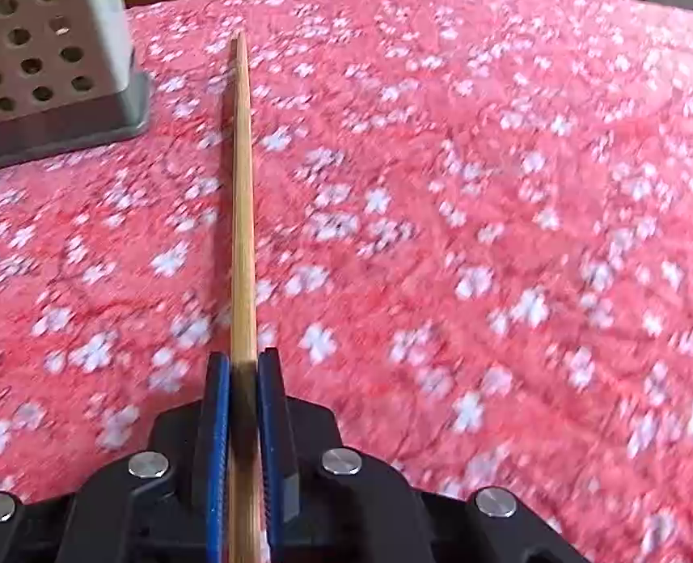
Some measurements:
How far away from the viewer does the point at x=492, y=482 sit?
11.5 centimetres
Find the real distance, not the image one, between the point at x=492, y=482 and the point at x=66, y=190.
17.7 centimetres
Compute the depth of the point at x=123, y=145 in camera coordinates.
18.7 centimetres
